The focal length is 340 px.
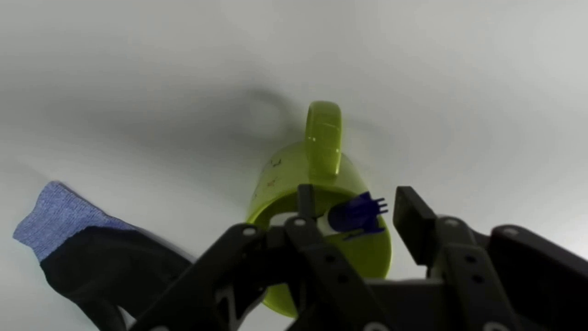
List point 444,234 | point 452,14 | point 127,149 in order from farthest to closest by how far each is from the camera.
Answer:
1. point 127,149
2. point 452,14
3. point 444,234

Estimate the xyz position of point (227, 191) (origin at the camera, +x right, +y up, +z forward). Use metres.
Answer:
(-0.056, -0.020, 0.274)

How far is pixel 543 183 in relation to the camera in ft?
0.894

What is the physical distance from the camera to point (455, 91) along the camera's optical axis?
0.814 ft

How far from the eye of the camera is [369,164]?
267mm

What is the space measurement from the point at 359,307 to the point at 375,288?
19 mm

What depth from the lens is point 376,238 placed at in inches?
7.50

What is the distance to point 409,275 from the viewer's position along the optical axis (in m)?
0.302

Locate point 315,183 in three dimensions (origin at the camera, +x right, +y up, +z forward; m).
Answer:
(0.010, -0.009, 0.176)

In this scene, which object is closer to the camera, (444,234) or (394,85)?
(444,234)

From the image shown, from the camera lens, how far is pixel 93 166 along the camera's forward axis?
0.874ft

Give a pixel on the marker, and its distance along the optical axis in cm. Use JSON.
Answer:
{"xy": [351, 216], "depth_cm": 16.5}

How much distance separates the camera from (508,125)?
0.842 feet

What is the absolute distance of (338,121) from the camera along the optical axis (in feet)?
0.618

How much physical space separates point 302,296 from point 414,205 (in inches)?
2.58

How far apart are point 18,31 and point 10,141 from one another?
0.084 meters

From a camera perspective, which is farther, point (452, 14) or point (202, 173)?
point (202, 173)

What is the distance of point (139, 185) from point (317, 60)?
171 mm
